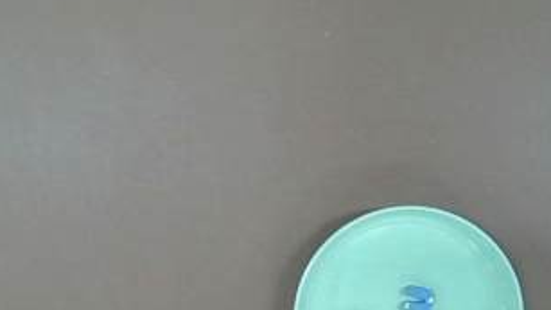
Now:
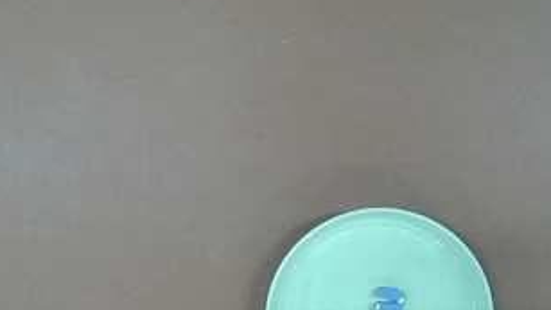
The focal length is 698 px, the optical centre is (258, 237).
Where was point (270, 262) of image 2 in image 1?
[300, 256]
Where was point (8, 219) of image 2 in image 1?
[37, 200]
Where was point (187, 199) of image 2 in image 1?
[220, 188]
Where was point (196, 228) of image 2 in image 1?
[227, 218]
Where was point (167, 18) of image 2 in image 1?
[208, 4]
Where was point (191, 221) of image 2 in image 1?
[222, 210]
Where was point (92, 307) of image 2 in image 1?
[118, 293]
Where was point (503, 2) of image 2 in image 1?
[549, 4]
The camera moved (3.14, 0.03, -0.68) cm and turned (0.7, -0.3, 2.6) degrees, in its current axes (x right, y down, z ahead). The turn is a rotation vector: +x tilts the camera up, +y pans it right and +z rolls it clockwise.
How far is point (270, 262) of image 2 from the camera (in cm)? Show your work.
Match in image 1: (300, 256)
Lens distortion: small
Corrected for the turn = (300, 256) rotated by (-0.7, 0.3, -2.6) degrees = (305, 263)
Shift in x = 305 − 270 = 35 px
Pixels from centre = 305 − 258 = 47 px
Depth = (focal length × move right − pixels from centre × move ahead) / shift = (698 × 3.14 − 47 × (-0.68)) / 35 = (2191.72 − (-31.96)) / 35 = 2223.68 / 35 = 63.5 cm
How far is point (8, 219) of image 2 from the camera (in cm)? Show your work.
Match in image 1: (37, 200)
Lens distortion: small
Corrected for the turn = (37, 200) rotated by (-0.7, 0.3, -2.6) degrees = (40, 219)
Shift in x = 40 − 8 = 32 px
Pixels from centre = 40 − 258 = -218 px
Depth = (focal length × move right − pixels from centre × move ahead) / shift = (698 × 3.14 − (-218) × (-0.68)) / 32 = (2191.72 − 148.24) / 32 = 2043.48 / 32 = 63.9 cm
